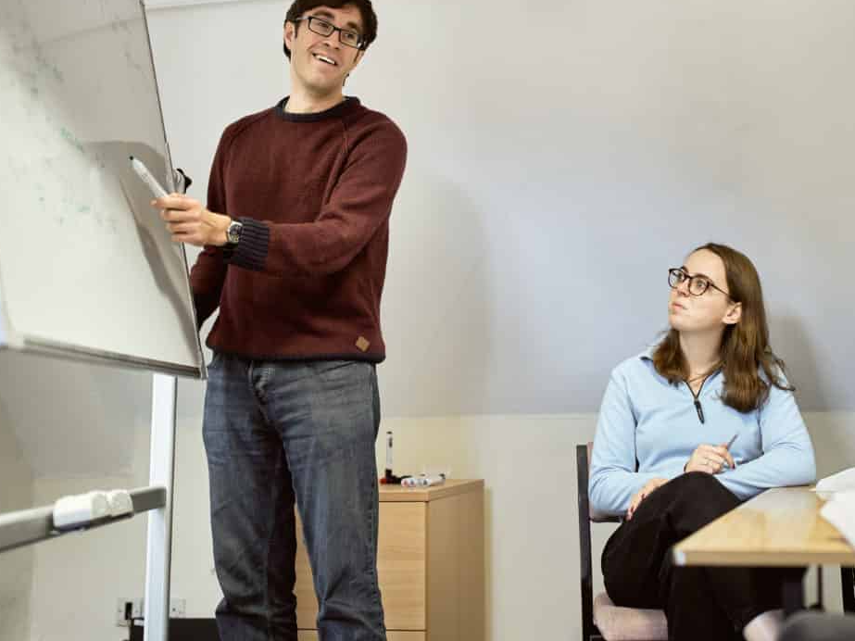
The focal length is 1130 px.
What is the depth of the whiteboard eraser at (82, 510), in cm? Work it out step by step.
Edges: (52, 522), (108, 508)
True size: about 8.9 cm
Size in the image = sqrt((108 - 52)^2 + (522 - 508)^2) = 58 px
Distance = focal length * true size / size in the image = 1130 * 8.9 / 58 = 173.4 cm
